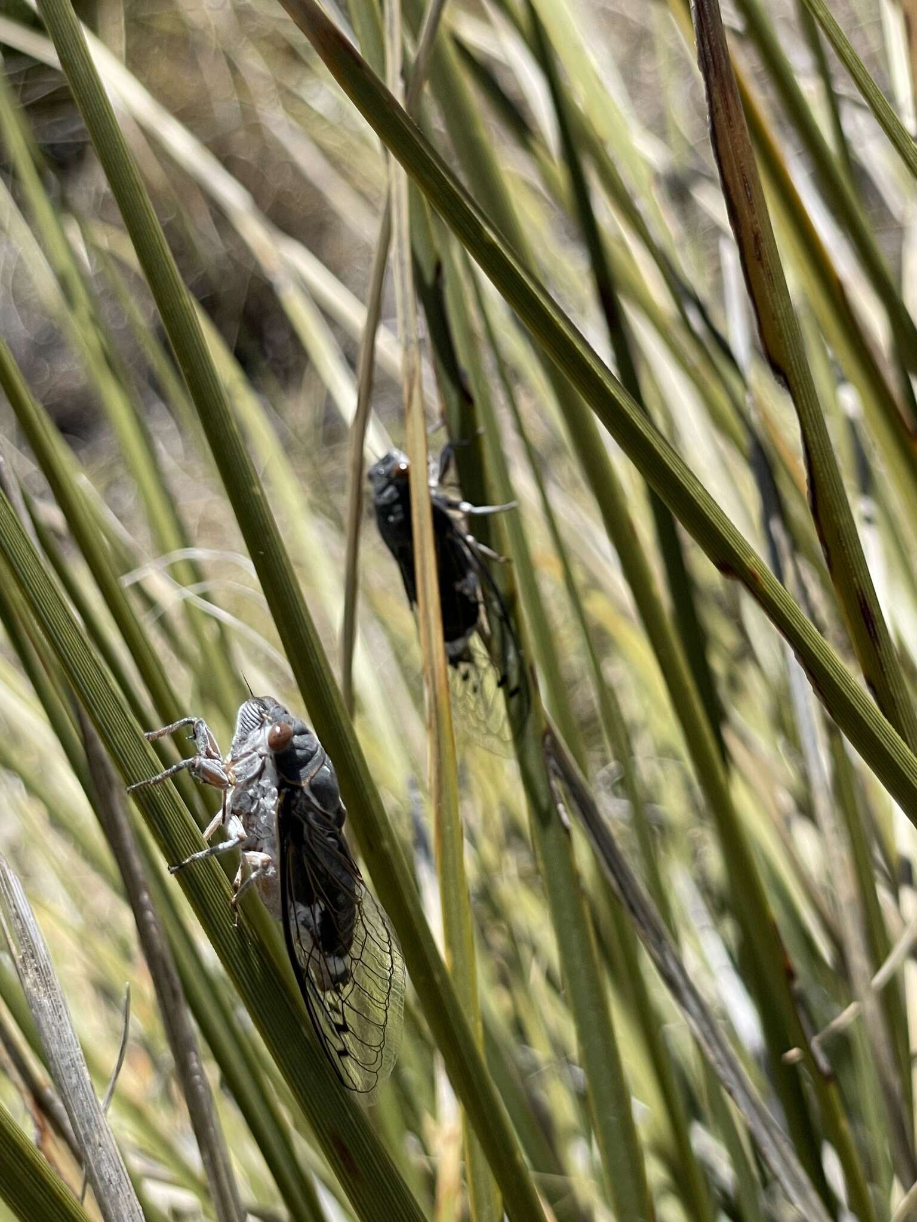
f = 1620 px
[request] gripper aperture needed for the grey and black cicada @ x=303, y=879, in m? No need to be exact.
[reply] I'd say 0.01 m.
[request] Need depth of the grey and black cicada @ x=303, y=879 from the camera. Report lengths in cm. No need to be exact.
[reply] The grey and black cicada @ x=303, y=879 sits about 11 cm away.
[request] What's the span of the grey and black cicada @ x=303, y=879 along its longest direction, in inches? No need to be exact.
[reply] About 1 in.
